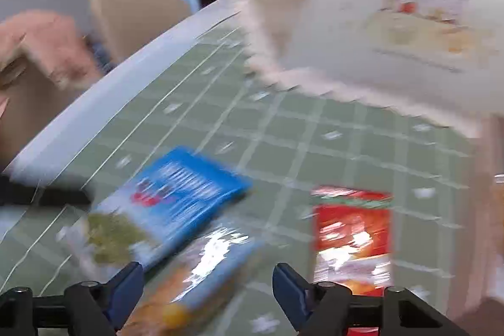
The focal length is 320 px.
Prompt: If the image were mirrored left-to-right, which side would the blue seaweed packet near x=159, y=207 be on relative to the red snack packet near x=351, y=218, left or right?
Response: Right

Prompt: When shrinking the frame from the left edge only, which survives the crop longest, the blue seaweed packet near x=159, y=207 or the red snack packet near x=351, y=218?
Response: The red snack packet

